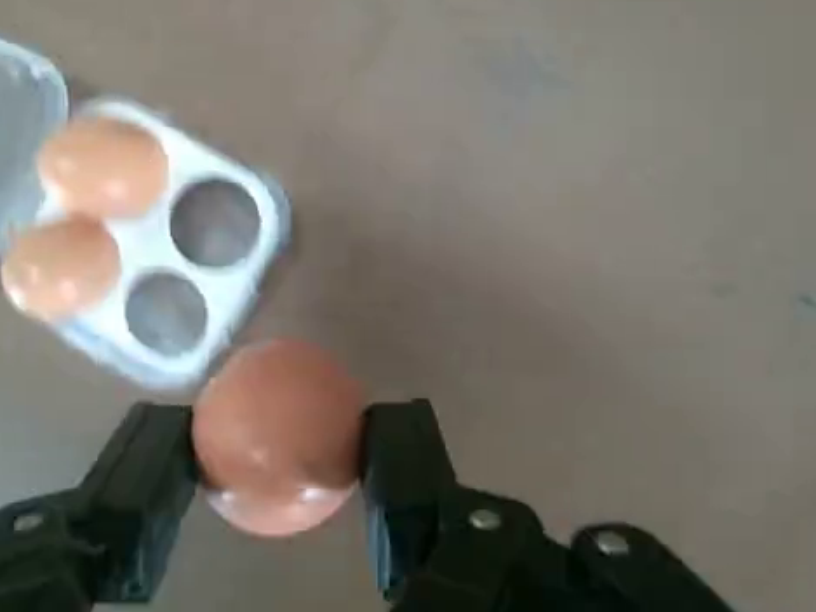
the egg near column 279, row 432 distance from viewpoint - 123 mm
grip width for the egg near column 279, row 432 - 31 mm
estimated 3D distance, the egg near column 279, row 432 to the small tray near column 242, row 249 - 190 mm
